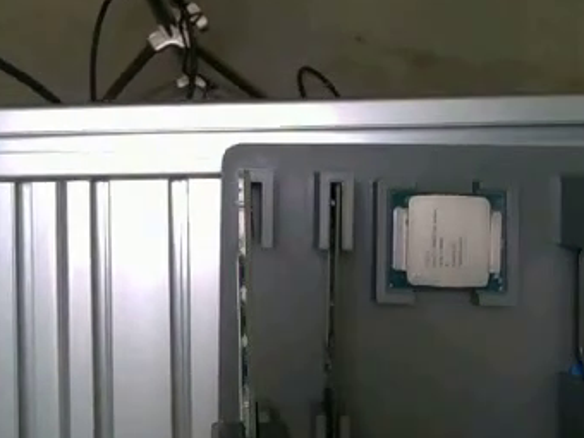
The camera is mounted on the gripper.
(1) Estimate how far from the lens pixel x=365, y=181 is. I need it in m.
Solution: 0.33 m.
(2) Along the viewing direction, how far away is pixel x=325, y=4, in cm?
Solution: 118 cm.
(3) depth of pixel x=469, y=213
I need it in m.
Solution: 0.32 m.
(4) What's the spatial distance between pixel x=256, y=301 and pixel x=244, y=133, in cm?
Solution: 8 cm.
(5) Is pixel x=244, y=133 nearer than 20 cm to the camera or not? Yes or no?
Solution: No.
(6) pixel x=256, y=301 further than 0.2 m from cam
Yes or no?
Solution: Yes.
